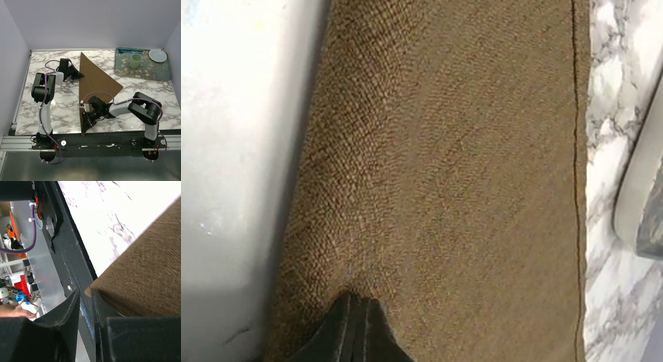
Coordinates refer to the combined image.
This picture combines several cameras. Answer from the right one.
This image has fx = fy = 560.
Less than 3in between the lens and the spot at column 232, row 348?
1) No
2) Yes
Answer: 1
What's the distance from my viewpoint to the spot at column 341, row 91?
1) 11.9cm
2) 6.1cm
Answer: 1
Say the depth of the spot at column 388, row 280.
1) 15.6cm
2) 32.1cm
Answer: 1
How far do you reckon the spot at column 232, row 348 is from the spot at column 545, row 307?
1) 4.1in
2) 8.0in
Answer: 2
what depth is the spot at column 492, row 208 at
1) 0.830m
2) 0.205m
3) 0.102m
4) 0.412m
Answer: 2
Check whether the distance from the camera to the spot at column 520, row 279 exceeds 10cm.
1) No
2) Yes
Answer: 2
